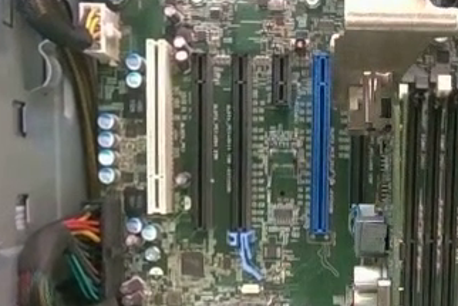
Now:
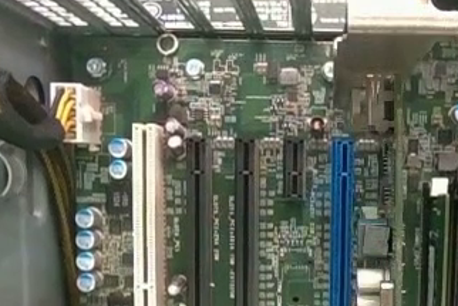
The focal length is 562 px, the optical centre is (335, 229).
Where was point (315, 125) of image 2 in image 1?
[298, 45]
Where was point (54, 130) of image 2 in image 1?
[85, 35]
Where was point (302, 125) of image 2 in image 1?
[287, 45]
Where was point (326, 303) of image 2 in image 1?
[308, 196]
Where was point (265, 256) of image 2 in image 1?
[257, 156]
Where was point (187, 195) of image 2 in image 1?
[191, 103]
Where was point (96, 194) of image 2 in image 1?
[114, 103]
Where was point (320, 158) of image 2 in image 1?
[303, 73]
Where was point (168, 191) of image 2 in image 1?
[176, 100]
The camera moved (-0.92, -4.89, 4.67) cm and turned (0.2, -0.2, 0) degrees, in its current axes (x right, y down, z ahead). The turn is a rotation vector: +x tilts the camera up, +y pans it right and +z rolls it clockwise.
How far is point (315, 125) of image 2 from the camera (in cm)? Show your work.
In image 1: (298, 45)
Lens distortion: small
Without the rotation = (298, 45) rotated by (-0.2, 0.2, 0) degrees = (300, 47)
Shift in y = 47 - 125 = -78 px
Pixels from centre = 47 - 229 = -182 px
Depth = (focal length * move down - pixels from centre * move ahead) / shift = (562 * (-4.89) - (-182) * 4.67) / (-78) = (-2748.18 - (-849.94)) / (-78) = -1898.24 / (-78) = 24.3 cm
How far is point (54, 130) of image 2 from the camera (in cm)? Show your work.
In image 1: (85, 35)
Lens distortion: small
Without the rotation = (85, 35) rotated by (-0.2, 0.2, 0) degrees = (88, 37)
Shift in y = 37 - 130 = -93 px
Pixels from centre = 37 - 229 = -192 px
Depth = (focal length * move down - pixels from centre * move ahead) / shift = (562 * (-4.89) - (-192) * 4.67) / (-93) = (-2748.18 - (-896.64)) / (-93) = -1851.54 / (-93) = 19.9 cm
